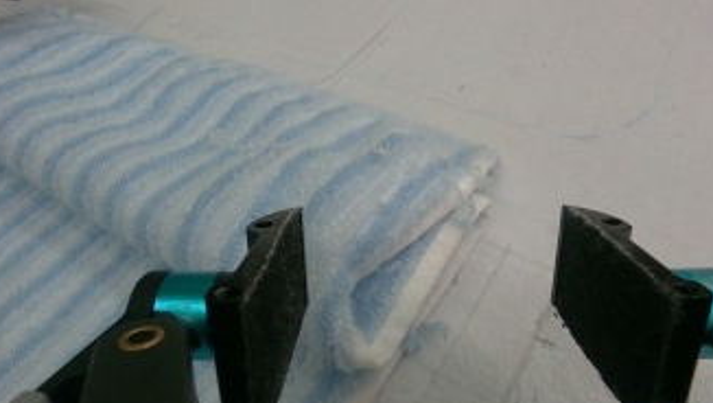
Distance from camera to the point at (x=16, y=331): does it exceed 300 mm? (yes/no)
No.
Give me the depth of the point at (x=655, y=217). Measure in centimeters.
15.5 cm.
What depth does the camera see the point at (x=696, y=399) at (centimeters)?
11.7 cm.
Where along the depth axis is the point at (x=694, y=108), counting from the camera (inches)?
7.3 in.
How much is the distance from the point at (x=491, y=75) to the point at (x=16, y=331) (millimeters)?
209 mm.
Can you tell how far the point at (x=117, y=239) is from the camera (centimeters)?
18.2 cm.
